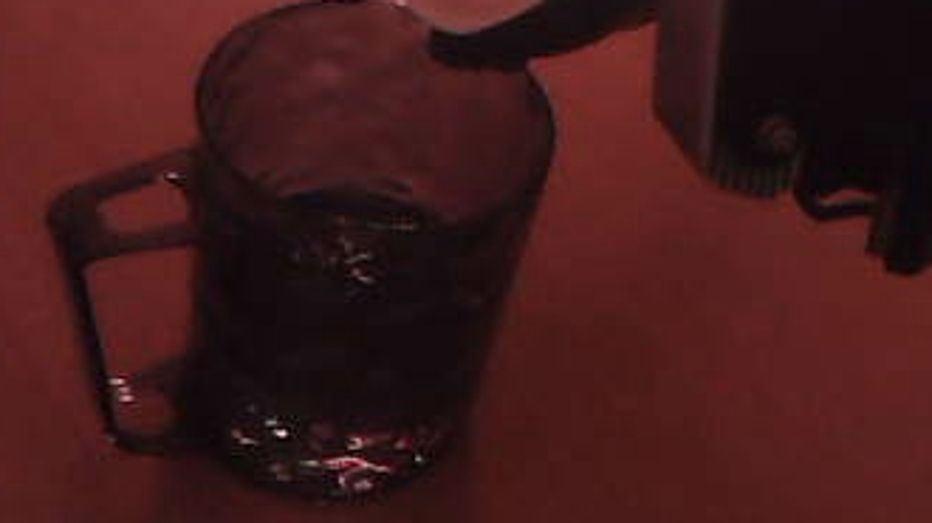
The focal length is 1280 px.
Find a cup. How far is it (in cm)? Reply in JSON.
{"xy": [357, 179], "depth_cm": 32.1}
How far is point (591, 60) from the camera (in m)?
0.456
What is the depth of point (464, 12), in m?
0.260
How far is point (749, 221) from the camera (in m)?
0.413
